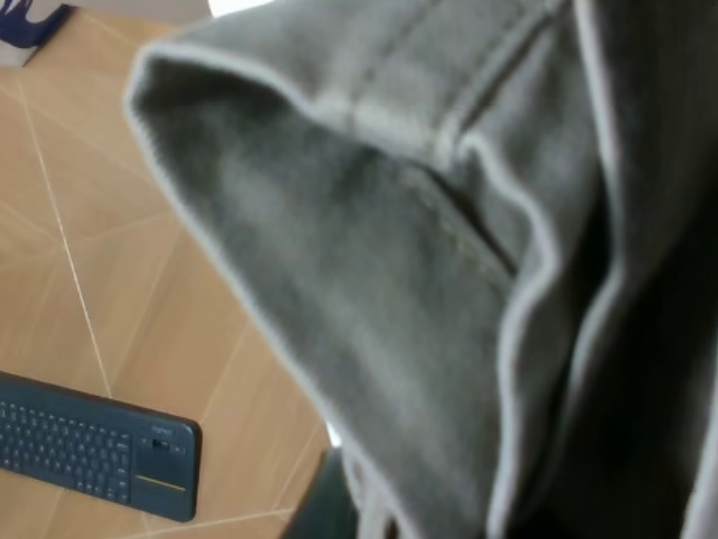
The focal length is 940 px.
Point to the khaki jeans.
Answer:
(524, 218)

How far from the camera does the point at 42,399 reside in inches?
49.04

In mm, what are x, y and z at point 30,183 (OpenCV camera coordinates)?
(-411, -108, 1196)

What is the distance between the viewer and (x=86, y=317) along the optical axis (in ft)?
3.909

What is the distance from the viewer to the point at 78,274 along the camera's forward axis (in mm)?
1187

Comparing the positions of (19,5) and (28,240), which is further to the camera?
(28,240)

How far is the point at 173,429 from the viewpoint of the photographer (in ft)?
3.804

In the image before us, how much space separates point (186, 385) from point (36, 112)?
381 millimetres

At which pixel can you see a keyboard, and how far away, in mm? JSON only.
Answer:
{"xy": [87, 444], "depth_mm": 1222}

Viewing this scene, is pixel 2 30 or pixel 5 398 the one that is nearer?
pixel 2 30

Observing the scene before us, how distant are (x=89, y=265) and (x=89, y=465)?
261 millimetres

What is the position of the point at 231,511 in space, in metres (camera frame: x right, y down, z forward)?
(-0.154, 0.293, 1.147)

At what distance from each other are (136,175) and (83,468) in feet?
1.297

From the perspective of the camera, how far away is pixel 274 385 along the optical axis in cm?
109.2

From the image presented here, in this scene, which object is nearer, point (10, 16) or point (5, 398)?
point (10, 16)

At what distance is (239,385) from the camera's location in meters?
1.113

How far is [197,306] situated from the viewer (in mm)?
1118

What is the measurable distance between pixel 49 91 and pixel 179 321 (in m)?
0.321

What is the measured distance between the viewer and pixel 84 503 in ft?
4.084
